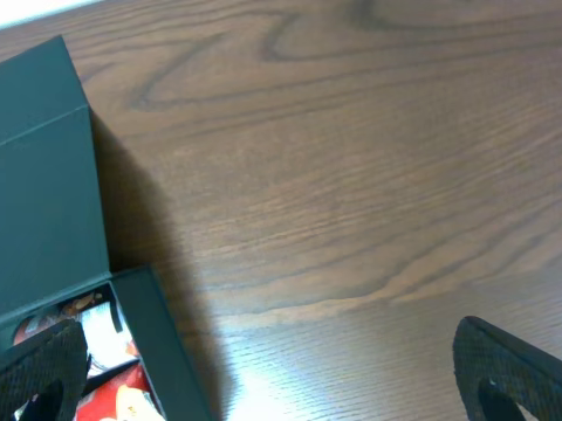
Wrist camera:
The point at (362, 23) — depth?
36.1cm

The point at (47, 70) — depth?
36.5cm

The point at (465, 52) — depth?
35.9cm

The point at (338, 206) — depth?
35.8cm

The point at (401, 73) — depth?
35.9cm

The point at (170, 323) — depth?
34.9cm

